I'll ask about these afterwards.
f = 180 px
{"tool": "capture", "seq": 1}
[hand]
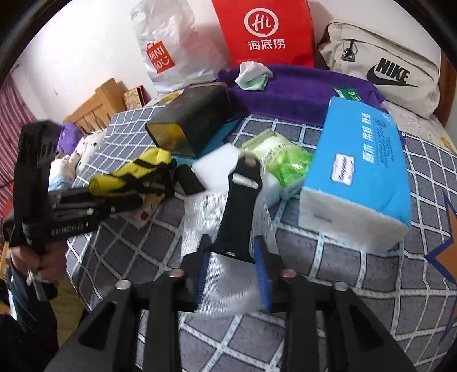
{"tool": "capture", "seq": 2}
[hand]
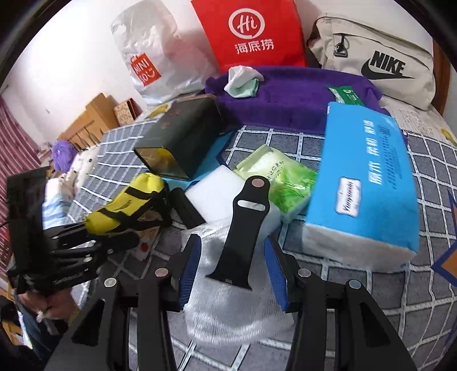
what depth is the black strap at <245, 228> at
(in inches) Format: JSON {"value_in": 4.9}
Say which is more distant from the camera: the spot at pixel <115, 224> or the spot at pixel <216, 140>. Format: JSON {"value": "spot at pixel <216, 140>"}
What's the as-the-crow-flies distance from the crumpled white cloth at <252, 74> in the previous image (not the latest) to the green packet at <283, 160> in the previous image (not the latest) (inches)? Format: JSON {"value_in": 10.4}
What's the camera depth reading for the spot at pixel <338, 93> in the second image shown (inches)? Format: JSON {"value_in": 9.5}
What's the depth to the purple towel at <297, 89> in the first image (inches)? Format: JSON {"value_in": 11.6}
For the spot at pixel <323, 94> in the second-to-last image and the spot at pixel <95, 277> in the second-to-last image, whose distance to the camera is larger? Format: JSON {"value": "spot at pixel <323, 94> in the second-to-last image"}
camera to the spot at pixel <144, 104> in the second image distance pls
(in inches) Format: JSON {"value_in": 28.0}
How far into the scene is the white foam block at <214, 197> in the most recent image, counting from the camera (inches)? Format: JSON {"value_in": 6.1}
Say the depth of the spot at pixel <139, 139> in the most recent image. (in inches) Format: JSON {"value_in": 13.3}
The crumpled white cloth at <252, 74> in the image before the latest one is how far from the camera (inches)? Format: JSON {"value_in": 12.3}
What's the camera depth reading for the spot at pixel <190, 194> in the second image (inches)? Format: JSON {"value_in": 6.6}
